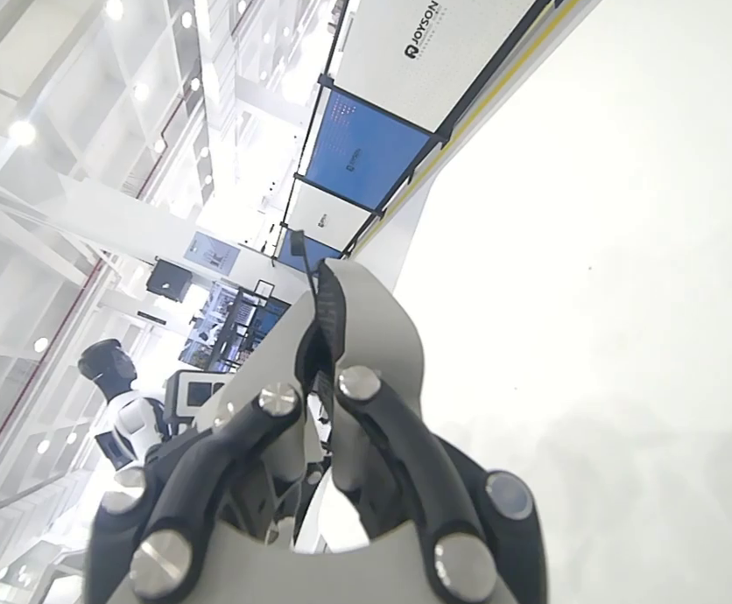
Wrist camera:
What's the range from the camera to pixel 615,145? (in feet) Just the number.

0.9

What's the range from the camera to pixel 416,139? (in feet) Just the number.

7.9

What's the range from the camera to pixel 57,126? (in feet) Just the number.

11.2

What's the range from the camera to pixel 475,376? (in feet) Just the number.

1.1

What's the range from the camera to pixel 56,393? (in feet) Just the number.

15.8

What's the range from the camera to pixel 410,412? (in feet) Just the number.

0.3

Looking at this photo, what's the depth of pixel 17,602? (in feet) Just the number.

14.7

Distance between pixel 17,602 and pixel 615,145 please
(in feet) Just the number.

22.8

